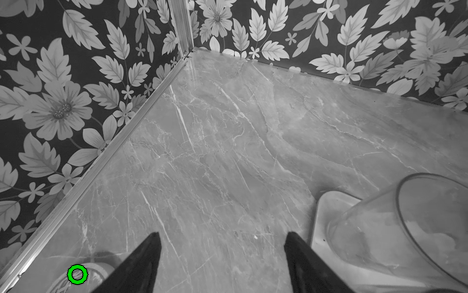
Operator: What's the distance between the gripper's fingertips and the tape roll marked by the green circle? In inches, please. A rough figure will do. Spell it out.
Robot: ten inches
